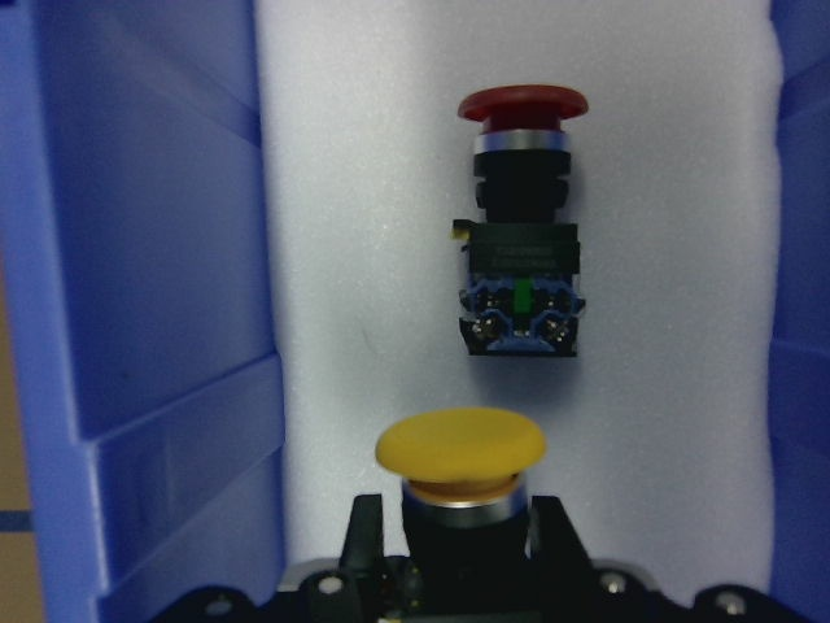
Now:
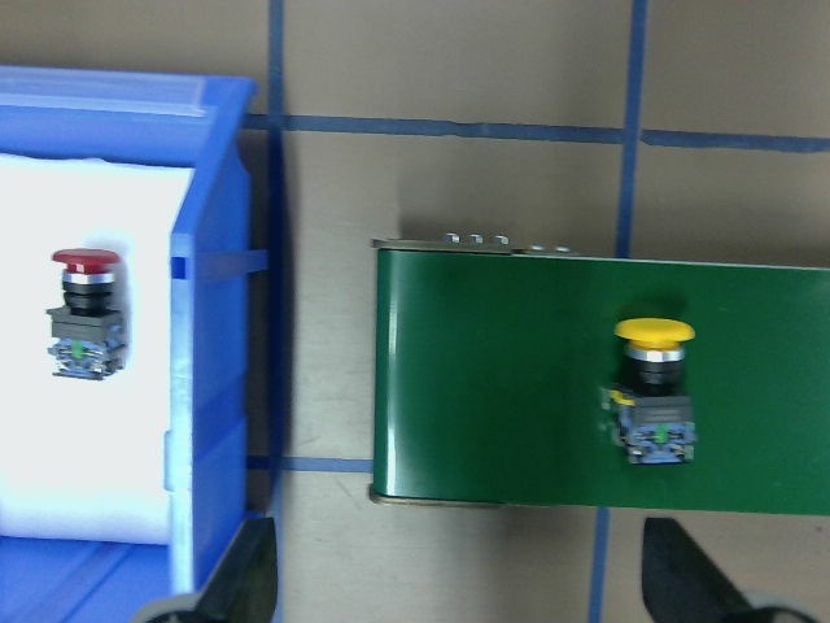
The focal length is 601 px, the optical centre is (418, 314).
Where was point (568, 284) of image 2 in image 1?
out of view
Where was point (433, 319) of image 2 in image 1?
out of view
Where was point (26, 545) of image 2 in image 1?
out of view
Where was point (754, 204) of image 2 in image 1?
out of view
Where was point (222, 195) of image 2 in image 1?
out of view
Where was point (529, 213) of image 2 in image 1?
out of view
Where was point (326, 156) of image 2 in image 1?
out of view
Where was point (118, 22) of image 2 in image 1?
out of view
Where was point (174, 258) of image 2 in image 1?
out of view
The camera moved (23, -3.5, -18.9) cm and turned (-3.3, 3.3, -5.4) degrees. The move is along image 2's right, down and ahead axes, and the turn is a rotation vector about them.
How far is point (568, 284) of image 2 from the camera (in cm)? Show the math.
In image 1: out of view, so can't triangulate
Depth ≈ 35.2 cm
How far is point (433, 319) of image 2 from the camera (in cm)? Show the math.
In image 1: out of view, so can't triangulate
Depth ≈ 35.5 cm
